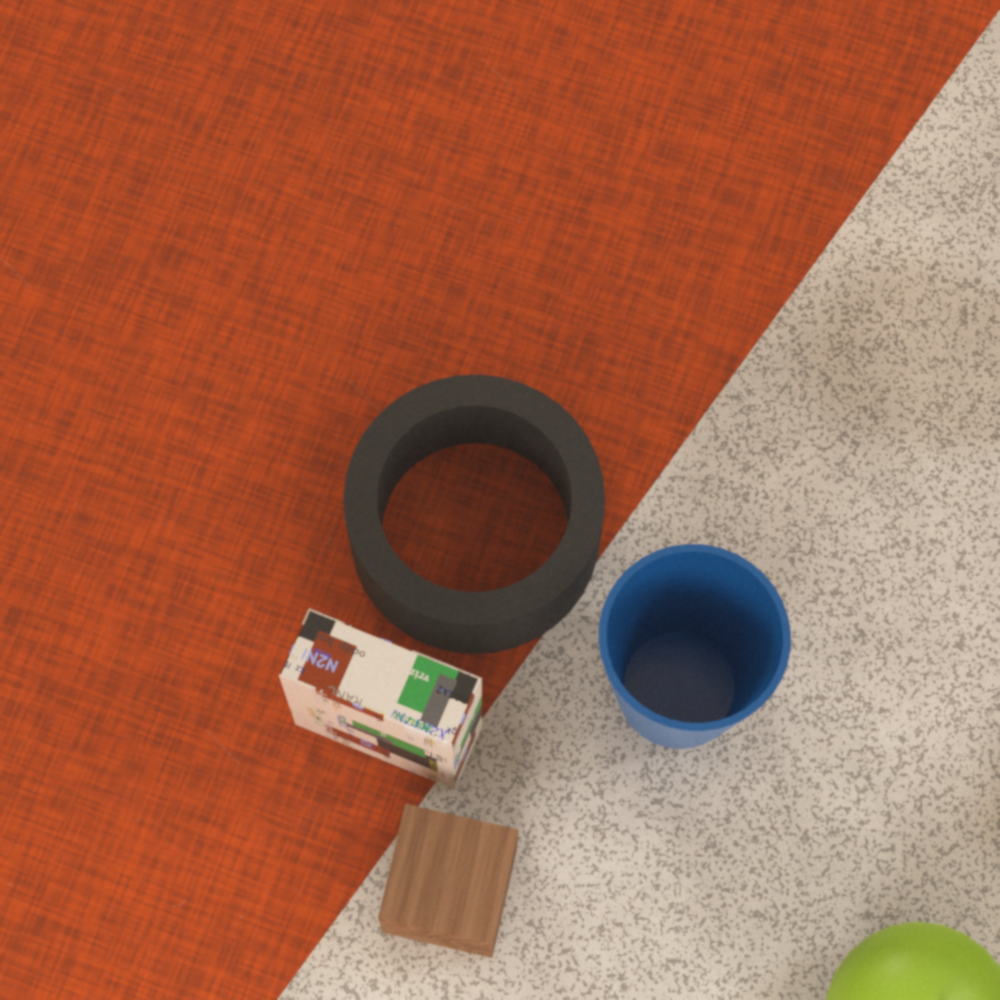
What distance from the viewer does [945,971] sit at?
0.949m

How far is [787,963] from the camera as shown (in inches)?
39.88

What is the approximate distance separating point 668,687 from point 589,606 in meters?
0.046

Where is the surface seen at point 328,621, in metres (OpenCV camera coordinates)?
(-0.063, 0.045, 0.962)

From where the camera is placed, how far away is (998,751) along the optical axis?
1.038m

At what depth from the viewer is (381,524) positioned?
1.059 m

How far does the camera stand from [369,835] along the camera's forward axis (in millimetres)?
1027

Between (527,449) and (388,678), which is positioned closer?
(388,678)

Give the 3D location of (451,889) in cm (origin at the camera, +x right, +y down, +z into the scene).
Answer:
(-1.8, 14.6, 97.7)

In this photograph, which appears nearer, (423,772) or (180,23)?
(423,772)

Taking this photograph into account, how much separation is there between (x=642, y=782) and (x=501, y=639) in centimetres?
8.0

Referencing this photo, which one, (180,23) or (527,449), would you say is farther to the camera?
(180,23)

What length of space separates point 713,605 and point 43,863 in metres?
0.281

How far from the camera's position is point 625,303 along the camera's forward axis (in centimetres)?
109.3

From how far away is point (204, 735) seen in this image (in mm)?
1039

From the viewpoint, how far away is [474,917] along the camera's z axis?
0.974 m

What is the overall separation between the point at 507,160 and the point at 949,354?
0.668ft
